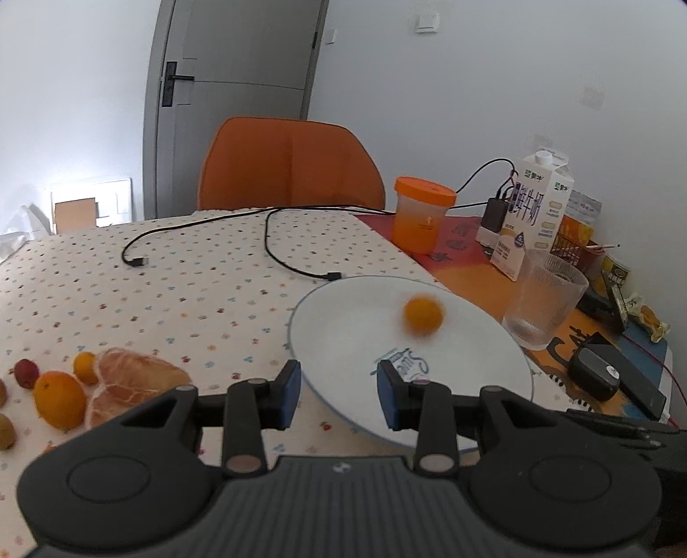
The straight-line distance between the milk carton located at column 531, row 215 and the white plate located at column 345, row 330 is 370 mm.
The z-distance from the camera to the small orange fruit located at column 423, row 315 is 293 mm.
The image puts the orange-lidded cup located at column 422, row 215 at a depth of 491 mm.
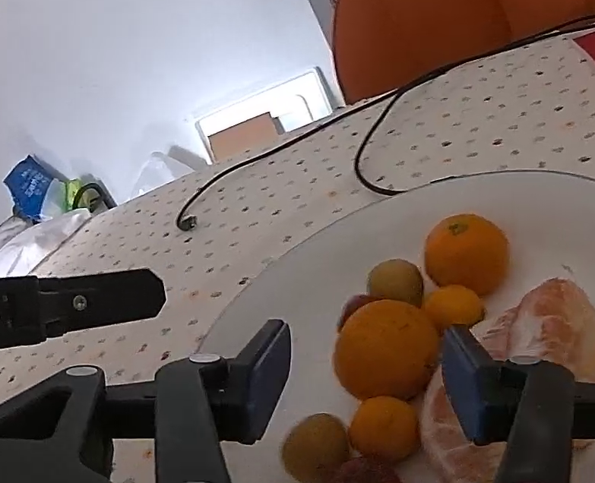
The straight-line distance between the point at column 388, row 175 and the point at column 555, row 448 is 351 mm.
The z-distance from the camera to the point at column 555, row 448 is 66 mm.
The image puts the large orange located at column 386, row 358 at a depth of 203 mm.
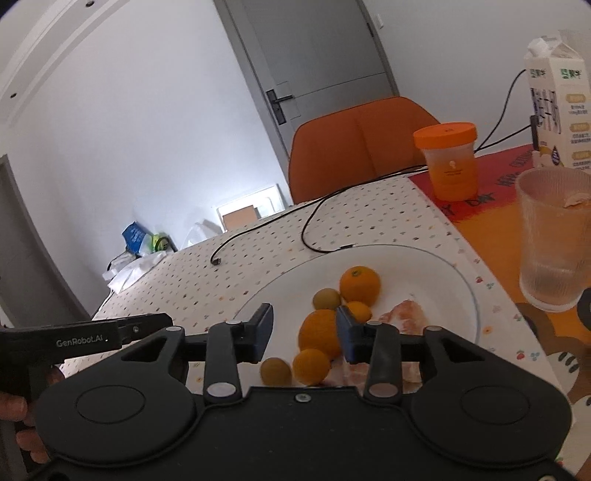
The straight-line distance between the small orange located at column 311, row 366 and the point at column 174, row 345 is 124 mm.
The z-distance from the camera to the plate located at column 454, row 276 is 190 mm.
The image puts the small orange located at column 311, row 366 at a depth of 177 mm.
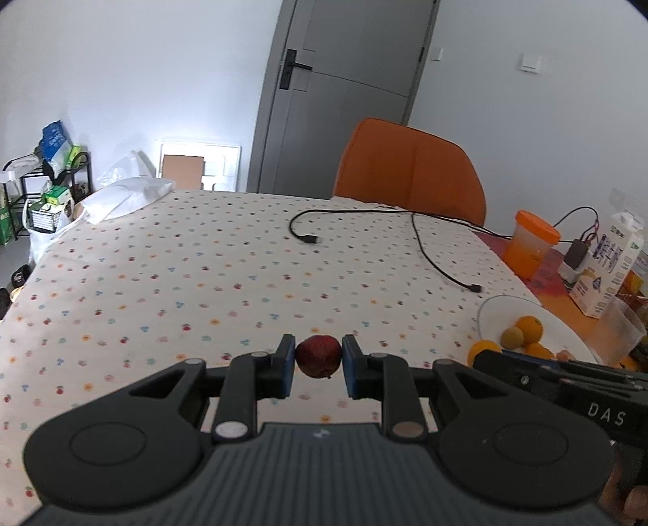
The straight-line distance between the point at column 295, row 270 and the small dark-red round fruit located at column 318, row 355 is 207 mm.
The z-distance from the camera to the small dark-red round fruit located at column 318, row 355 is 138 mm.
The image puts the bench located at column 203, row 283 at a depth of 283 mm.
